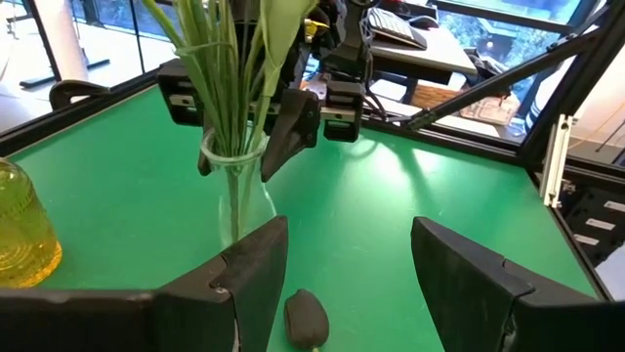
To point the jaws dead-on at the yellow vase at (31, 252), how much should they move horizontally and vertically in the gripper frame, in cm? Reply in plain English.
The sideways and vertical offset from the gripper's axis to the yellow vase at (31, 252) is 23.5 cm to the left and 8.4 cm down.
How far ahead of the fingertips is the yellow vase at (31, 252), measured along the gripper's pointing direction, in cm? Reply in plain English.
Along the gripper's pointing direction, the yellow vase at (31, 252) lies ahead of the fingertips by 11.6 cm.
